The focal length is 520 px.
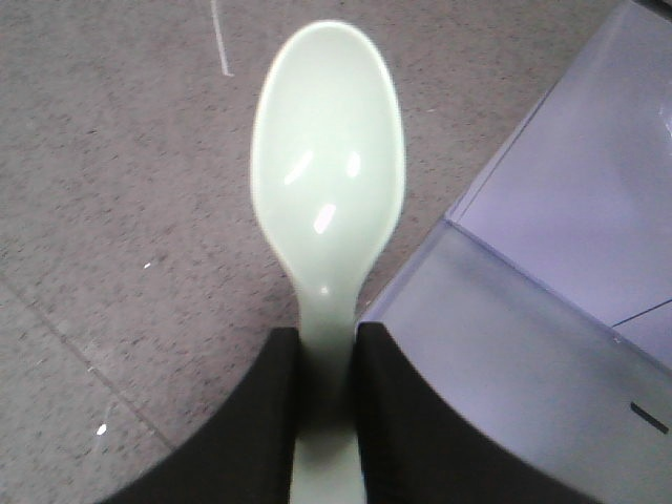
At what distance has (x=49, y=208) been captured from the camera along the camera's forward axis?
39.3 cm

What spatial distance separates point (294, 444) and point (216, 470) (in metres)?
0.048

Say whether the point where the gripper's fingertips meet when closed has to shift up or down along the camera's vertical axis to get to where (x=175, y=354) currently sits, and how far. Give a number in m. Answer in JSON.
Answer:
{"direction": "down", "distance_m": 0.056}

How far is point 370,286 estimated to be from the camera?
15.53 inches

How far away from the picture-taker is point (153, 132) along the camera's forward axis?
0.429 meters

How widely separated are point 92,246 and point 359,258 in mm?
325

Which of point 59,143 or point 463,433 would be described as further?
point 59,143

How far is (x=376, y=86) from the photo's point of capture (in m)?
0.111

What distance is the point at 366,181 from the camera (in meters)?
0.111

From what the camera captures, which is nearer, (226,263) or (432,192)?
(226,263)

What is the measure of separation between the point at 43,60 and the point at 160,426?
32.5 centimetres

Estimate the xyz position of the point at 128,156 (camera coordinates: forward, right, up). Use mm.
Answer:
(417, -157, 58)

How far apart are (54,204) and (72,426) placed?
6.44 inches

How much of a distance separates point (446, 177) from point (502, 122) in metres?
0.083

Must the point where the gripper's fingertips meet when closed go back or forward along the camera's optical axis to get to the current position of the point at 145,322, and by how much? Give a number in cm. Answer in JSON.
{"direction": "forward", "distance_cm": 24.3}

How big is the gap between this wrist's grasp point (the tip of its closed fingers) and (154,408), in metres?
0.262

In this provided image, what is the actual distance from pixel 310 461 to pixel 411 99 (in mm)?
399

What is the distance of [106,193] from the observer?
0.402m

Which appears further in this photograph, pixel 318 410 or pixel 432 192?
pixel 432 192

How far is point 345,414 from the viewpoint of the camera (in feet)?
0.385

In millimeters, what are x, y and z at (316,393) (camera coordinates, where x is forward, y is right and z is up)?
(115, -2, -37)

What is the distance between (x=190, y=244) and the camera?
391 mm

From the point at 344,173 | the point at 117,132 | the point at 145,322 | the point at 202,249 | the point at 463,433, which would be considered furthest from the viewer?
the point at 117,132

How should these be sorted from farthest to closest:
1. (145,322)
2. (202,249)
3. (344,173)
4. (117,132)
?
(117,132) → (202,249) → (145,322) → (344,173)

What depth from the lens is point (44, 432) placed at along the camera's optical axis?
0.329 meters

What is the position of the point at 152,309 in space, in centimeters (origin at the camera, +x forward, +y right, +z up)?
(36.8, -12.2, -5.7)

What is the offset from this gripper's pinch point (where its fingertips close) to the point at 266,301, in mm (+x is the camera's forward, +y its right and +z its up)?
(257, -43, -23)
